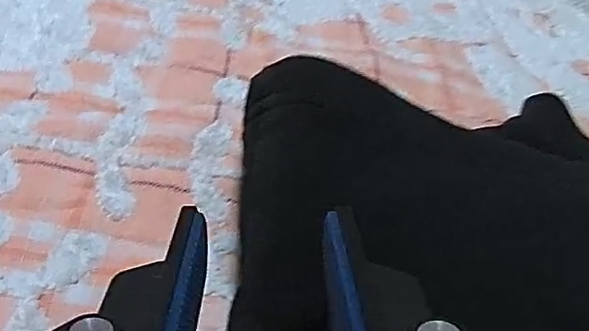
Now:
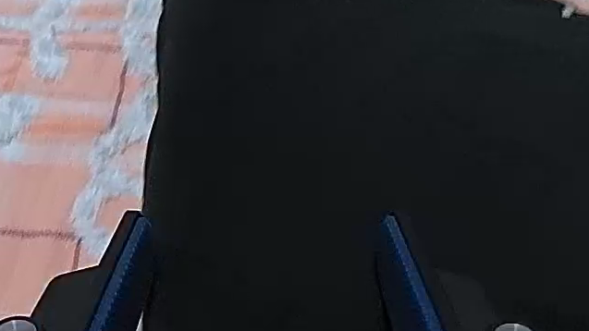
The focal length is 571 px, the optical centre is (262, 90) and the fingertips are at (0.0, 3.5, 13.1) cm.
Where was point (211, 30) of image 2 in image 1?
[293, 199]
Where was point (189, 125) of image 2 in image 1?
[276, 302]
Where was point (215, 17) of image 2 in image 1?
[303, 188]
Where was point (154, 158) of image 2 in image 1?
[237, 329]
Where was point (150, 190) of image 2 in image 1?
out of view
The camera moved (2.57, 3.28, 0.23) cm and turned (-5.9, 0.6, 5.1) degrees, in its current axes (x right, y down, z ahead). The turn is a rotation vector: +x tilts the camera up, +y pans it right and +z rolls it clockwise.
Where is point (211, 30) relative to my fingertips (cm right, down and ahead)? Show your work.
Same point in image 1: (293, 199)
Lens distortion: small
Without the rotation = (293, 199) rotated by (5.9, -0.6, -5.1) degrees = (293, 136)
Parallax in y = 136 − 30 = 106 px
Pixels from centre = 136 − 90 = 46 px
Depth = (focal length × move down − pixels from centre × move ahead) ÷ parallax = (571 × 3.28 − 46 × 0.23) ÷ 106 = (1872.88 − 10.58) ÷ 106 = 1862.3 ÷ 106 = 17.6 cm
Right of the camera = (x − centre x) × depth ÷ focal length = (211 − 262) × 17.6 ÷ 571 = -1.6 cm
Down from the camera = (y − centre y) × depth ÷ focal length = (30 − 90) × 17.6 ÷ 571 = -1.8 cm
Offset = (right, down, depth) − fingertips = (-1.6, -1.8, 17.6) − (0.0, 3.5, 13.1) = (-1.6, -5.3, 4.5) cm
Between the fingers? no
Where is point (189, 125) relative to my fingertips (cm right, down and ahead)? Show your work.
Same point in image 1: (276, 302)
Lens distortion: too large to triangulate
Depth by eye ≈ 15.0 cm
Right of the camera = (x − centre x) × depth ÷ focal length = (189 − 262) × 15.0 ÷ 571 = -1.9 cm
Down from the camera = (y − centre y) × depth ÷ focal length = (125 − 90) × 15.0 ÷ 571 = 0.9 cm
Offset = (right, down, depth) − fingertips = (-1.9, 0.9, 15.0) − (0.0, 3.5, 13.1) = (-1.9, -2.6, 1.9) cm
Between the fingers? no
